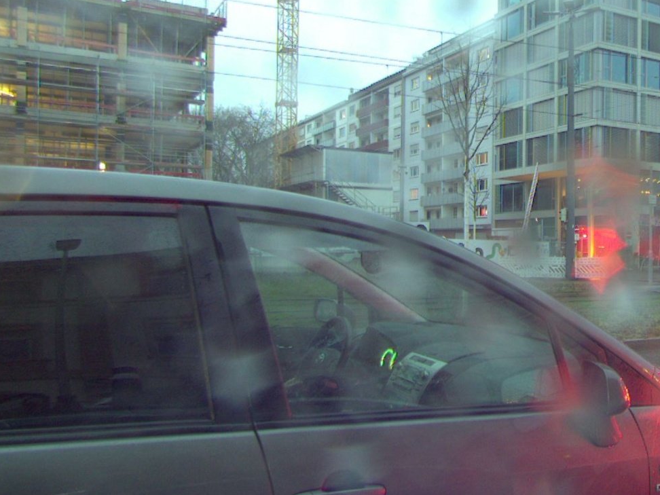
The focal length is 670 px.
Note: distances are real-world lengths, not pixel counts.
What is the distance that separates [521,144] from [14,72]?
41187 mm

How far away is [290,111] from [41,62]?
26898 millimetres

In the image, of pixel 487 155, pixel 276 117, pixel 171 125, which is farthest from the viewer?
pixel 487 155

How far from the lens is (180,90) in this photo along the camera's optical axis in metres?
50.5

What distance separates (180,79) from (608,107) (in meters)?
33.7

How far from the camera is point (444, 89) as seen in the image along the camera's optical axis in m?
11.9

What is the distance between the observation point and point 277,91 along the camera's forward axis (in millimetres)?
67034

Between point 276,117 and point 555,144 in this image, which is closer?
point 555,144

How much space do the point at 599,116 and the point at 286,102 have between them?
98.8 ft

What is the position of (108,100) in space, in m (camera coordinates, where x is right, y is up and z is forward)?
(-13.48, 8.75, 43.40)

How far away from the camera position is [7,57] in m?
43.1

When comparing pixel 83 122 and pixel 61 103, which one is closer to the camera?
pixel 83 122

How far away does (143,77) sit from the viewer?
142 ft

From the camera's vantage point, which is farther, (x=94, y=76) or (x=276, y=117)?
(x=276, y=117)

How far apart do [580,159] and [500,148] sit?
11572mm

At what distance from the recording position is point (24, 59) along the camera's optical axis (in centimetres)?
4345

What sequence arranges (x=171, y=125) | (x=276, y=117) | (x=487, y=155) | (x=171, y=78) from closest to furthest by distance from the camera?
(x=171, y=125), (x=171, y=78), (x=276, y=117), (x=487, y=155)

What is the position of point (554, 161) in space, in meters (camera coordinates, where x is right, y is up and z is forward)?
(19.89, 7.27, 57.01)

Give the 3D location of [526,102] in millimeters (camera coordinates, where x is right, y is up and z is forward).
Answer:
(18425, 13100, 60560)

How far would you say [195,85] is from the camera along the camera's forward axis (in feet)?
160

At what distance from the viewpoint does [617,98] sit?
5367 cm

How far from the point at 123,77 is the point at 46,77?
496 centimetres

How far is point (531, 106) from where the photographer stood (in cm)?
6015
